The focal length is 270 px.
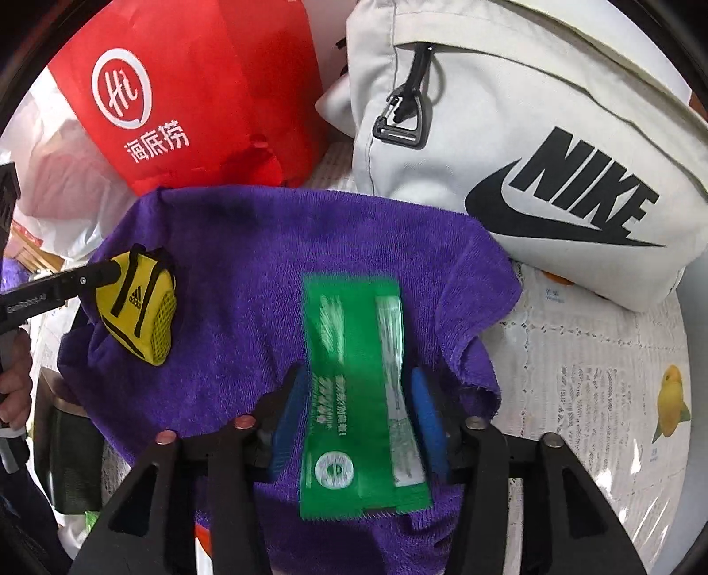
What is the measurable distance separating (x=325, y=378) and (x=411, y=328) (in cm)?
5.5

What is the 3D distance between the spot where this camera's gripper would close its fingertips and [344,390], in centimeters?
1.3

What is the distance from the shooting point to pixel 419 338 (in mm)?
147

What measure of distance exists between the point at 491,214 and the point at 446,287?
0.165 feet

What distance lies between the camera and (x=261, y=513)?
0.107 m

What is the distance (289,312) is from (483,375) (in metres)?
0.117

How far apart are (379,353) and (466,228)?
0.084m

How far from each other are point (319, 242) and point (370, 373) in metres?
0.093

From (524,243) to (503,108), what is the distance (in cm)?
8.0

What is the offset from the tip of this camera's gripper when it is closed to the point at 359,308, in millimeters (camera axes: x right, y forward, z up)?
(-1, 21, 32)

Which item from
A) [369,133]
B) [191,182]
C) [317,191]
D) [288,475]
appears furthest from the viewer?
[191,182]

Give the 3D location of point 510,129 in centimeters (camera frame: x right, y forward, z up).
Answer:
(7.4, 9.8, 8.4)

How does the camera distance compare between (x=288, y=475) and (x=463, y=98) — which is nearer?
(x=463, y=98)

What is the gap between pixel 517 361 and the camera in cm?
14.1

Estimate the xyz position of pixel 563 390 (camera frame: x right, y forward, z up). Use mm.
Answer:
(128, 128, -56)

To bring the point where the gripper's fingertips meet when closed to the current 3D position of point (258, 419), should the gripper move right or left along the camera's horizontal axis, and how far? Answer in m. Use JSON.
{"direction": "left", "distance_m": 0.033}

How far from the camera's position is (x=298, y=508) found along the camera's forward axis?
0.370ft

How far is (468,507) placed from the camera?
44 millimetres

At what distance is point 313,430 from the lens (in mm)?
121

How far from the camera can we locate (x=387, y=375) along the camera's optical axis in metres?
0.136

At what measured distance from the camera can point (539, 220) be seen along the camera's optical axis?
4.80 inches

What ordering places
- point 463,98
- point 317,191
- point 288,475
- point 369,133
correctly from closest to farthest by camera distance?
point 463,98 → point 288,475 → point 369,133 → point 317,191

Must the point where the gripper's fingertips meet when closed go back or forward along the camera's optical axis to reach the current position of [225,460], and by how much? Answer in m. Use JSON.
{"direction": "back", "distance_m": 0.073}

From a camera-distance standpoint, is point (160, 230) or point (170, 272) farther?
point (160, 230)

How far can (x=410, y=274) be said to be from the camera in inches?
6.30

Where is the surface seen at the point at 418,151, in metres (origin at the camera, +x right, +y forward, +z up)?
(0.032, 0.131, 0.082)

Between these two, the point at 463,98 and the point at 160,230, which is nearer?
the point at 463,98
